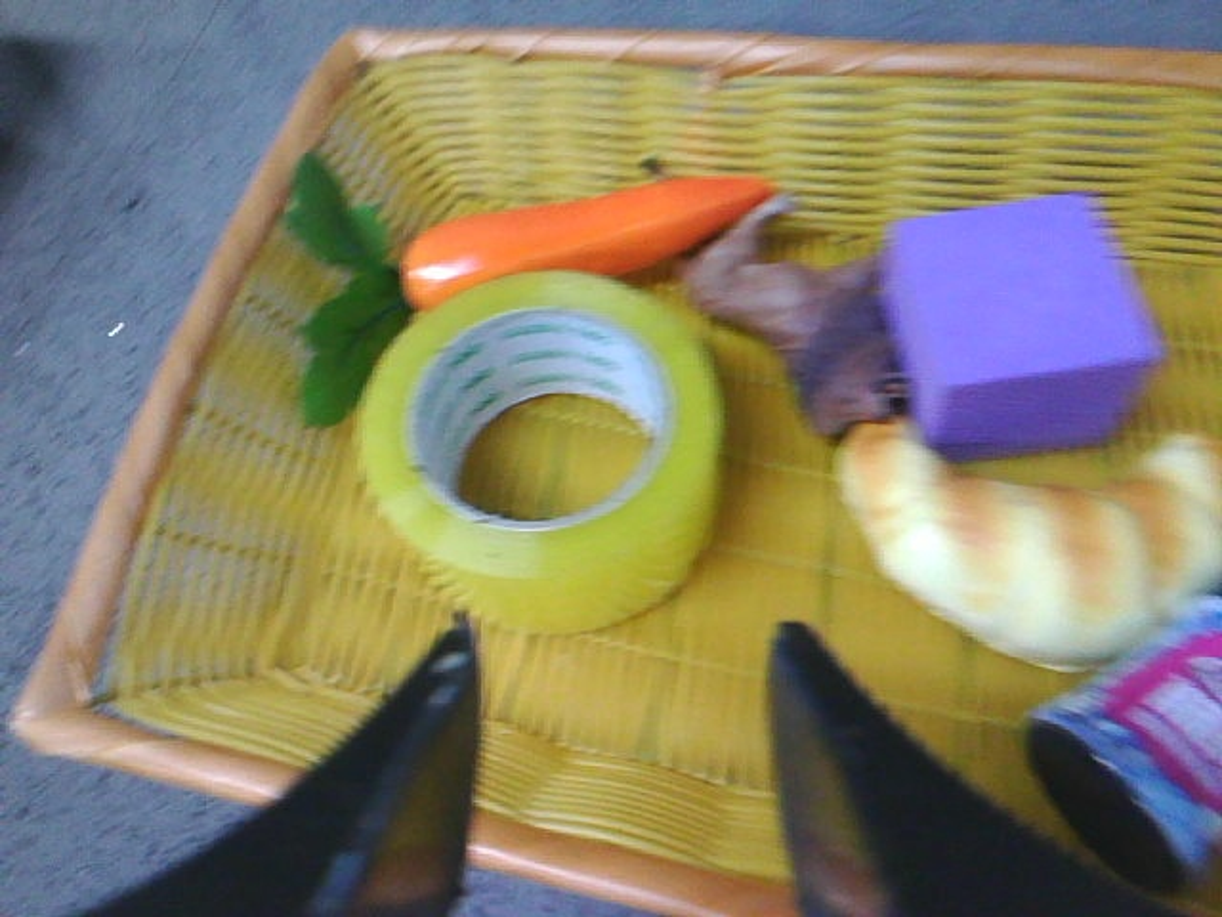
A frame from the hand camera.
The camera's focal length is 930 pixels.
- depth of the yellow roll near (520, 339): 0.32 m.
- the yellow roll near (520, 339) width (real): 0.11 m.
